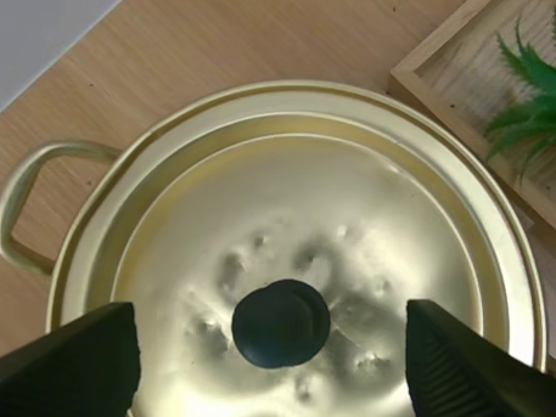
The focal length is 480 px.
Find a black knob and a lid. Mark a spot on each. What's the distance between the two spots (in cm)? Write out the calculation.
Black knob: pixel (281, 322), depth ~ 13.5 cm
Lid: pixel (321, 186), depth ~ 17.0 cm
Offset across the image ~ 4.2 cm
Depth offset = 17.0 - 13.5 = 3.5 cm
Distance = sqrt(offset across the image**2 + depth offset**2) = sqrt(4.2**2 + 3.5**2) = 5.5 cm
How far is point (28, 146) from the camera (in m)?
0.261
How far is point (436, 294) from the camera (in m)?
0.159
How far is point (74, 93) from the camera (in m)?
0.263
